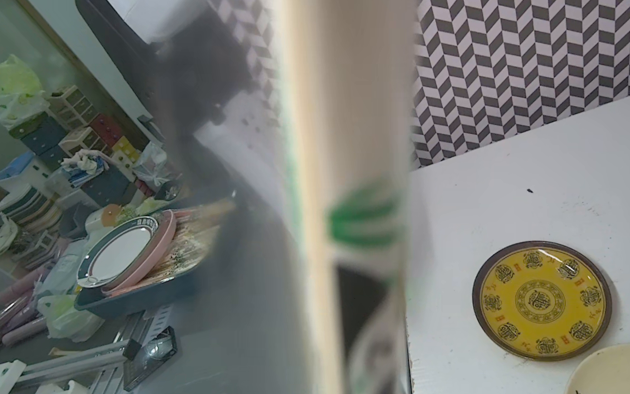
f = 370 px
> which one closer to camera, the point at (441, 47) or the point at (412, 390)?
The point at (412, 390).
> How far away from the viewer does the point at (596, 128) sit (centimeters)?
57.1 centimetres.
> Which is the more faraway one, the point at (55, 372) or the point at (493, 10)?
The point at (55, 372).
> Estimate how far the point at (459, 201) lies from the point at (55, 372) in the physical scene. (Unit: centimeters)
79.2 centimetres.
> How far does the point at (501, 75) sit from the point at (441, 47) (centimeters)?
11.3 centimetres.
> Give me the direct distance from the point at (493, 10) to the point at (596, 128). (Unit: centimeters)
25.4 centimetres.
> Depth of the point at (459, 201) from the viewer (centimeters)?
59.9 centimetres.
